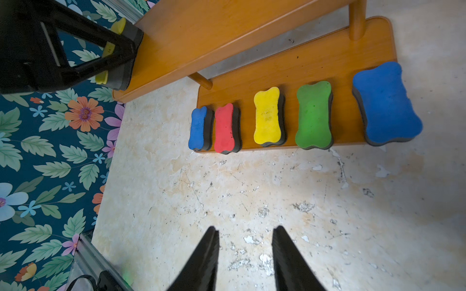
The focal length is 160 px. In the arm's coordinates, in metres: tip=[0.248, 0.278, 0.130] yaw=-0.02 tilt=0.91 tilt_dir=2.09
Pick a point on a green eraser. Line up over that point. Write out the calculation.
Green eraser: at (314, 114)
Going straight down, the gripper lands at: (298, 213)
Gap right in the image ~ 0.034 m
Gap up in the image ~ 0.100 m
Image right, in the arm's axes = (cos(yaw), sin(yaw)) = (cos(-0.02), sin(-0.02)) = (1.000, -0.020)
Image up, in the arm's axes = (-sin(yaw), cos(yaw)) = (0.020, 1.000)
Move = gap right * image right + gap up * image up = 0.034 * (1.000, -0.020) + 0.100 * (0.020, 1.000) = (0.036, 0.099) m
Goal = tip + move = (0.248, 0.278) + (0.036, 0.099) = (0.284, 0.377) m
Distance to move = sqrt(0.036**2 + 0.099**2) = 0.105 m
Already lined up (within 0.02 m)? 0.105 >= 0.02, so no
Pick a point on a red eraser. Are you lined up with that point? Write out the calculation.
Red eraser: at (224, 128)
Going straight down, the gripper lands at: (298, 213)
Gap right in the image ~ -0.089 m
Gap up in the image ~ 0.108 m
Image right, in the arm's axes = (cos(yaw), sin(yaw)) = (cos(-0.02), sin(-0.02)) = (1.000, -0.020)
Image up, in the arm's axes = (-sin(yaw), cos(yaw)) = (0.020, 1.000)
Move = gap right * image right + gap up * image up = -0.089 * (1.000, -0.020) + 0.108 * (0.020, 1.000) = (-0.087, 0.110) m
Goal = tip + move = (0.248, 0.278) + (-0.087, 0.110) = (0.161, 0.388) m
Distance to move = sqrt((-0.087)**2 + 0.110**2) = 0.140 m
Lined up (within 0.02 m)? 0.140 >= 0.02, so no
